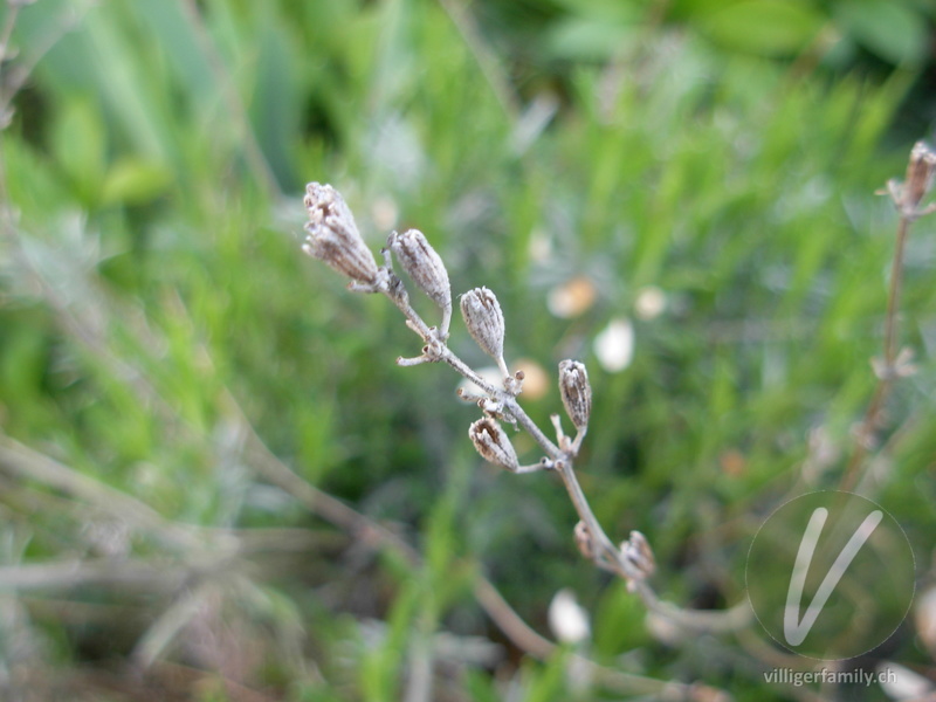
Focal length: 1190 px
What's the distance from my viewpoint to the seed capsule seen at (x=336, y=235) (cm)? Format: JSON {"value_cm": 7.6}
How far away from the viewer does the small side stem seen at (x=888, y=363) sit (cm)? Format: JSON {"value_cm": 10.4}
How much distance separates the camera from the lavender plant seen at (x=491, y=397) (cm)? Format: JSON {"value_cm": 8.0}
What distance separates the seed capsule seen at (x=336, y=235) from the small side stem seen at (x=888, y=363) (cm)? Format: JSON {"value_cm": 5.4}
